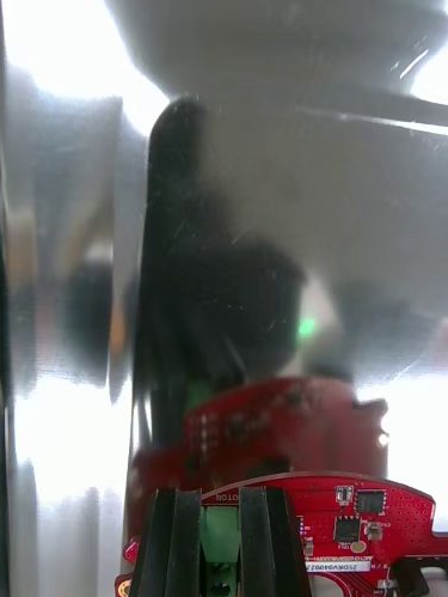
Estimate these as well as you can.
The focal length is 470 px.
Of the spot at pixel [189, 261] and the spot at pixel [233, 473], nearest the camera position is the spot at pixel [189, 261].
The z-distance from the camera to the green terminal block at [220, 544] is 0.101 m.
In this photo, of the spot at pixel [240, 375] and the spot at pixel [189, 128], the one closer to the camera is the spot at pixel [189, 128].
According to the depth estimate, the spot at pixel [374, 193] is 0.101 m from the camera.
